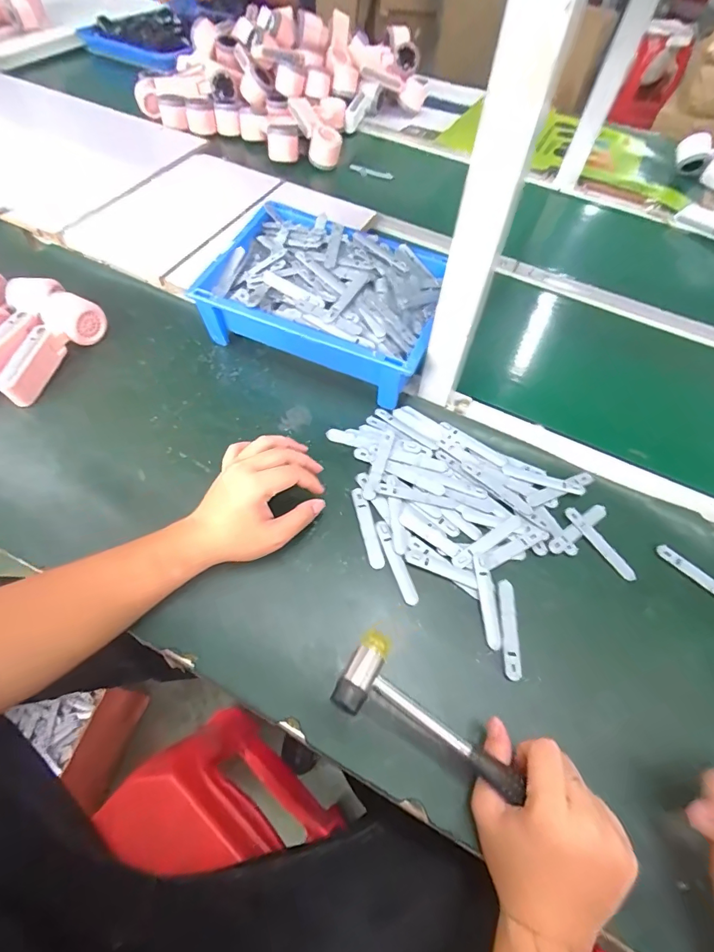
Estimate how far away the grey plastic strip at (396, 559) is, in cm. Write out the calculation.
Edges: (379, 521), (414, 606)
Real size ≈ 9.7 cm
Apparent size = √((414 - 379)² + (606 - 521)²) = 92 px
Focal length ≈ 430 px
Depth = focal length · real size / apparent size = 430 · 9.7 / 92 = 45.3 cm
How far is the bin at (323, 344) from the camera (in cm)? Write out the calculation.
Edges: (198, 276), (426, 351)
Real size ≈ 33.0 cm
Apparent size = √((426 - 198)² + (351 - 276)²) = 240 px
Depth = focal length · real size / apparent size = 430 · 33.0 / 240 = 59.1 cm
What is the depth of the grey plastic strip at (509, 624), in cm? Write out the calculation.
Edges: (504, 580), (513, 681)
Real size ≈ 10.1 cm
Apparent size = √((513 - 504)² + (681 - 580)²) = 101 px
Depth = focal length · real size / apparent size = 430 · 10.1 / 101 = 43.0 cm
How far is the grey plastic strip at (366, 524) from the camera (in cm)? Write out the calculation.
Edges: (356, 487), (379, 570)
Real size ≈ 9.4 cm
Apparent size = √((379 - 356)² + (570 - 487)²) = 86 px
Depth = focal length · real size / apparent size = 430 · 9.4 / 86 = 47.0 cm
